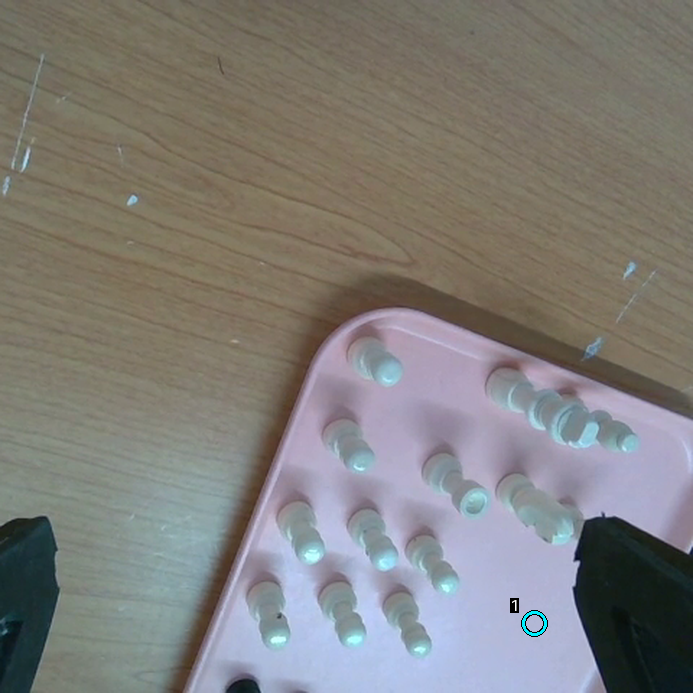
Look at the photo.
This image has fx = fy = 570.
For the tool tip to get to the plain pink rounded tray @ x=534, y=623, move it 111 mm to the right, 172 mm down and 127 mm forward.
